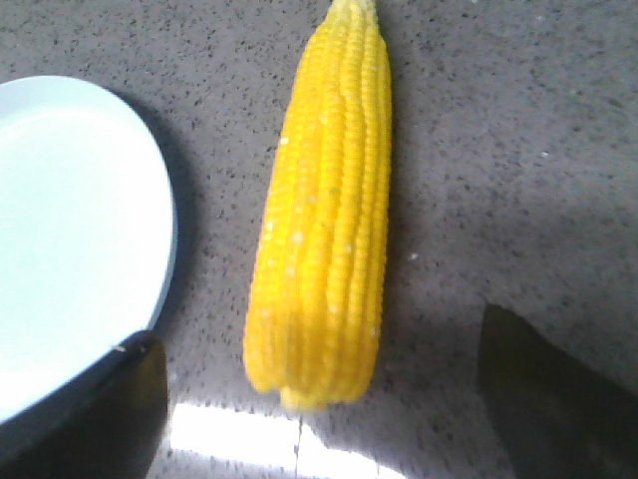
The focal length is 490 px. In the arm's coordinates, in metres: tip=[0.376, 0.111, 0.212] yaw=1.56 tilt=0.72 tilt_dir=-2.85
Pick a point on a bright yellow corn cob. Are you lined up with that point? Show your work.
Bright yellow corn cob: at (313, 318)
Spot straight below the gripper: (374, 372)
Error right in the image ≈ -0.017 m
Error up in the image ≈ 0.017 m
Image right, in the arm's axes = (cos(yaw), sin(yaw)) = (cos(1.56), sin(1.56)) = (0.011, 1.000)
Image up, in the arm's axes = (-sin(yaw), cos(yaw)) = (-1.000, 0.011)
Move = error right × image right + error up × image up = -0.017 × (0.011, 1.000) + 0.017 × (-1.000, 0.011) = (-0.017, -0.017) m
Target = tip + move = (0.376, 0.111) + (-0.017, -0.017) = (0.359, 0.094) m
Length of the move = √((-0.017)² + (-0.017)²) = 0.024 m
Lined up (within 0.02 m)? 0.024 ≥ 0.02, so no
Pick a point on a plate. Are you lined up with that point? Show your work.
Plate: at (87, 210)
Spot straight below the gripper: (374, 372)
Error right in the image ≈ -0.148 m
Error up in the image ≈ 0.085 m
Image right, in the arm's axes = (cos(yaw), sin(yaw)) = (cos(1.56), sin(1.56)) = (0.011, 1.000)
Image up, in the arm's axes = (-sin(yaw), cos(yaw)) = (-1.000, 0.011)
Move = error right × image right + error up × image up = -0.148 × (0.011, 1.000) + 0.085 × (-1.000, 0.011) = (-0.087, -0.147) m
Target = tip + move = (0.376, 0.111) + (-0.087, -0.147) = (0.289, -0.036) m
Length of the move = √((-0.087)² + (-0.147)²) = 0.171 m
Lined up (within 0.02 m)? 0.171 ≥ 0.02, so no
